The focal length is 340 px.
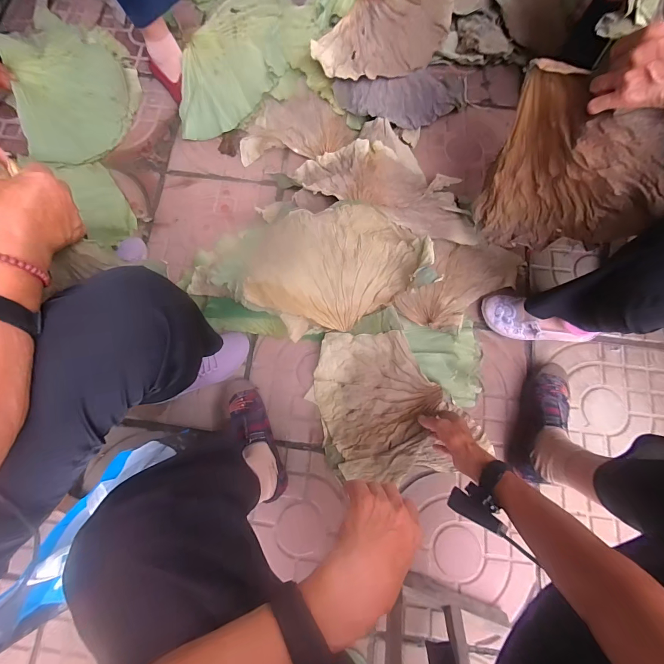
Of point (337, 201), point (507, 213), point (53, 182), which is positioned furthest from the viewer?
point (337, 201)

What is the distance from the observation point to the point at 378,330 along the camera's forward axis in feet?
2.333

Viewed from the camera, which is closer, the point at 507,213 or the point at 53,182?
the point at 53,182

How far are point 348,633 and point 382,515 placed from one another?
9.5 cm

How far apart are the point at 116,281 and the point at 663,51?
1.960 feet

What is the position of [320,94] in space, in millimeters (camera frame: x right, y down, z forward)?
(-31, -608, 833)

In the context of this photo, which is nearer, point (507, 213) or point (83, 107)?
point (507, 213)

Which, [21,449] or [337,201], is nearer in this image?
[21,449]

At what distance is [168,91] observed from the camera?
862 millimetres

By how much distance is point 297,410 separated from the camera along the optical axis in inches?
28.68

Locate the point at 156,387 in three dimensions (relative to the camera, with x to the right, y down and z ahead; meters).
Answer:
(-0.188, 0.058, 0.352)

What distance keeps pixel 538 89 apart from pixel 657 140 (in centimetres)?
18.2

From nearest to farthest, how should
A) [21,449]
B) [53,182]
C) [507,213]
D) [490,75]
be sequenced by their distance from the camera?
[21,449] < [53,182] < [507,213] < [490,75]

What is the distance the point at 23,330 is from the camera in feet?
0.917

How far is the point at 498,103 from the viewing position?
0.870 meters

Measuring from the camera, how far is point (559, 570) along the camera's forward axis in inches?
14.26

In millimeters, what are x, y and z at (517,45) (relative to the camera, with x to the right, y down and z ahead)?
(477, -740, 864)

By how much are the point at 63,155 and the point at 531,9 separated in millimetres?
1247

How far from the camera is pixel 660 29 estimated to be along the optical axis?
13.42 inches

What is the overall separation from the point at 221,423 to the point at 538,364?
0.701 m

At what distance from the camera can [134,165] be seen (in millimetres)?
813

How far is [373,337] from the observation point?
713 millimetres

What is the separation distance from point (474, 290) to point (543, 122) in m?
0.342
